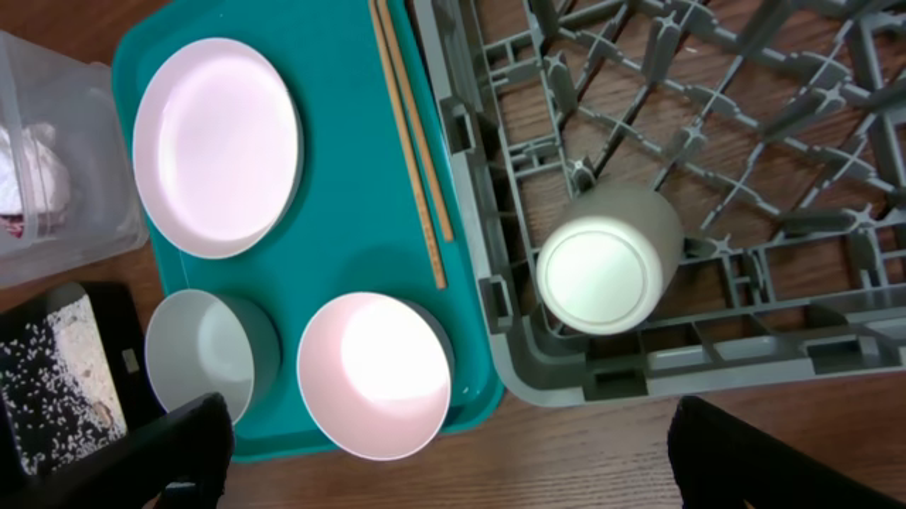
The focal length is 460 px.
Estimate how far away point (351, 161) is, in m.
0.369
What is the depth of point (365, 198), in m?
0.366
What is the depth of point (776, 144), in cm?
26.6
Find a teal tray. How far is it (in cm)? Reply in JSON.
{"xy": [344, 245], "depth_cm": 37.6}
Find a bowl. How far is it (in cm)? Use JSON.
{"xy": [375, 354], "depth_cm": 36.4}
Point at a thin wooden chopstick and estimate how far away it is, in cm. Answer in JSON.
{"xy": [429, 233], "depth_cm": 34.3}
